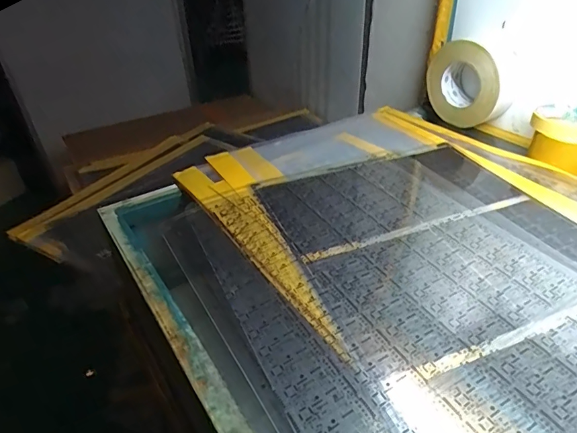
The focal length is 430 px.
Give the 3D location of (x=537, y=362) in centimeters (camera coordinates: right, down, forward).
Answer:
(20.4, 12.0, 34.8)

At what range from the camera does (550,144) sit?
613 mm

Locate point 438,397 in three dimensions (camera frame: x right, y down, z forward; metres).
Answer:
(0.115, 0.138, 0.323)

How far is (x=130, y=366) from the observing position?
1301 mm

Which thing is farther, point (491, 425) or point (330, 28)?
point (330, 28)

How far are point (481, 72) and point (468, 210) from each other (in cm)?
27.9

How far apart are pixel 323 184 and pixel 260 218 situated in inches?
4.45

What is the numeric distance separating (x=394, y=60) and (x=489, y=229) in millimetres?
652

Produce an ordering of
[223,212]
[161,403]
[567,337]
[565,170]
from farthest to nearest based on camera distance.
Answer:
1. [161,403]
2. [565,170]
3. [223,212]
4. [567,337]

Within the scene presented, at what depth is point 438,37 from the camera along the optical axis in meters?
0.76

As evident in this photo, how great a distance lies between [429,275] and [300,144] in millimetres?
343

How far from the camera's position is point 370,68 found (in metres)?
1.04

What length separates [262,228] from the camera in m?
0.52

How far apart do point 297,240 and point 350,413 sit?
0.21m

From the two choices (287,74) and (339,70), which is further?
(287,74)

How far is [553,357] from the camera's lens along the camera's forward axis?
352 millimetres

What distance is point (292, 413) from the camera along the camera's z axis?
0.33 metres

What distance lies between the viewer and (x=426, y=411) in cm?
31.6

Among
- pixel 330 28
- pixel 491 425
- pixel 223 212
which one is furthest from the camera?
pixel 330 28

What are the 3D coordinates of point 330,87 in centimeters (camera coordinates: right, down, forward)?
(12.2, -37.8, 125.4)

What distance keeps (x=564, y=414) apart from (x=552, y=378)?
0.102 ft

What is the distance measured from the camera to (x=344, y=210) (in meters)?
0.54
